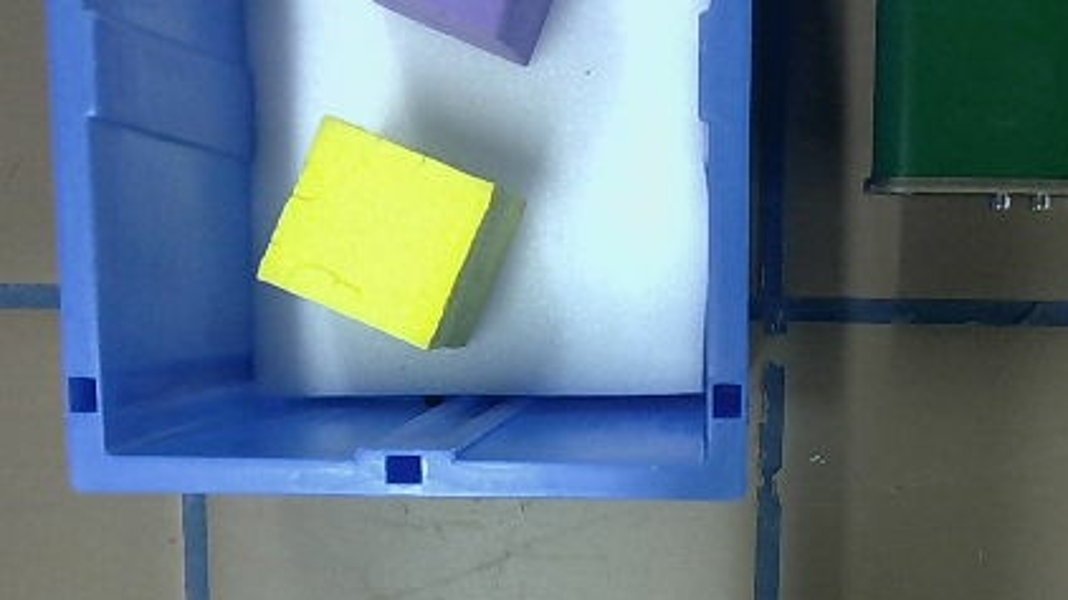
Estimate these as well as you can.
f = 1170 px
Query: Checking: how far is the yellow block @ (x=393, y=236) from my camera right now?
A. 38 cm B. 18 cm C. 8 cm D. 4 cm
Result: A
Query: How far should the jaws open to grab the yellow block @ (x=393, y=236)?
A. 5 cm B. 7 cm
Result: B
